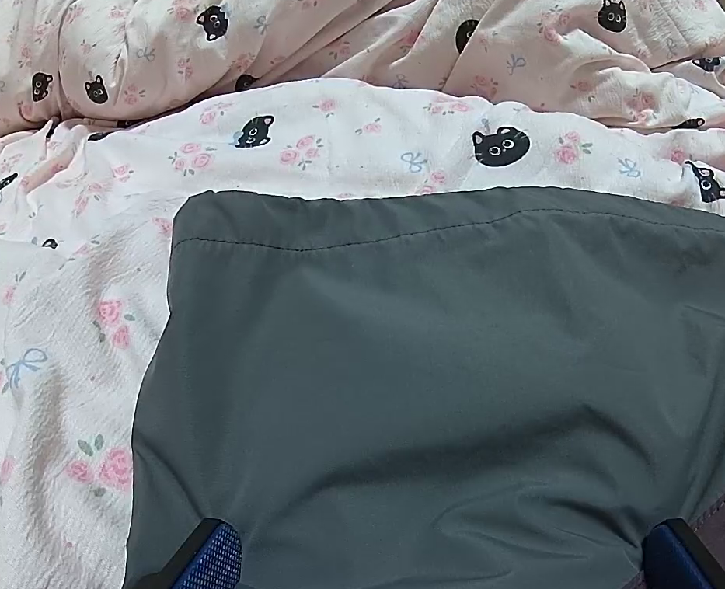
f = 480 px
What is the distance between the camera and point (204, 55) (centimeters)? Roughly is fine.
34 centimeters
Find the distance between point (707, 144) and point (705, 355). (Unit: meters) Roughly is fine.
0.25 meters
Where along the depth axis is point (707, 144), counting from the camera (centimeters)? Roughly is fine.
26 centimeters
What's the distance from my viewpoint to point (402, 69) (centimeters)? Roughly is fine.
35 centimeters
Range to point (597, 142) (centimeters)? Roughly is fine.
23 centimeters
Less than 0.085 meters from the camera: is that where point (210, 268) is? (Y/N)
N
